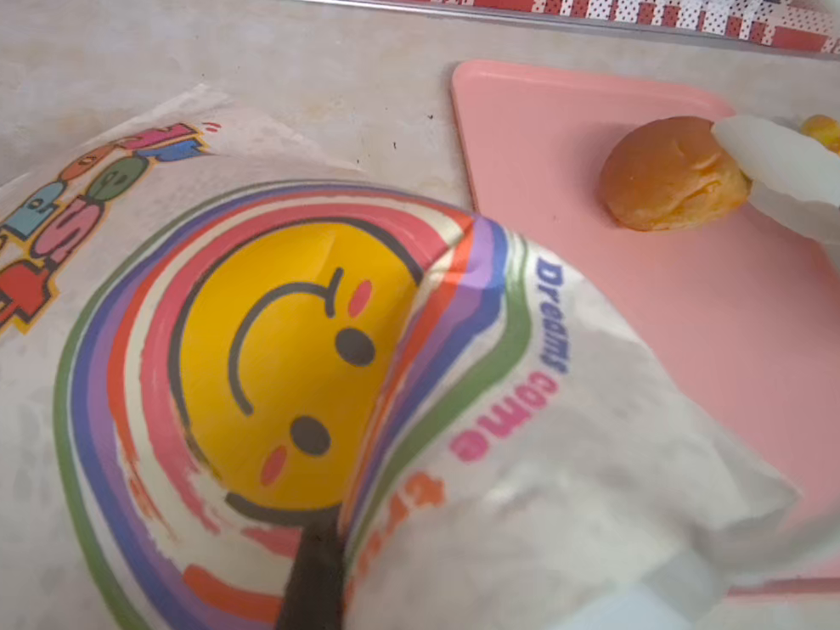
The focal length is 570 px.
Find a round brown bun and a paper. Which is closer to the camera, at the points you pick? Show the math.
Round brown bun: pixel (671, 181), depth ≈ 38.7 cm
Paper: pixel (127, 481), depth ≈ 12.3 cm
Compare the depths: 12.3 < 38.7
Closer: paper
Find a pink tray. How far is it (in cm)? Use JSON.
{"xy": [733, 297], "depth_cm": 40.0}
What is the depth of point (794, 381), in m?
0.369
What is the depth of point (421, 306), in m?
0.111
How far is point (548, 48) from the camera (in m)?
0.549
